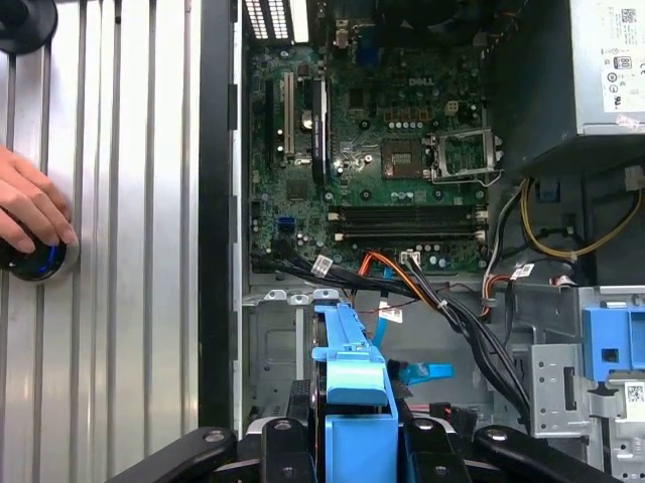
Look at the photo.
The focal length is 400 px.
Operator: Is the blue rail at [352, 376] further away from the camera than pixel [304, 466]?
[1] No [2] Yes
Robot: [2]
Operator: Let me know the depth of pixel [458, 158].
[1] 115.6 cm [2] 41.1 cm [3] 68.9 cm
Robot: [2]
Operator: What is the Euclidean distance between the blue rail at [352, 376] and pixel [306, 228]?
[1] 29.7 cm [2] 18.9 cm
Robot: [1]
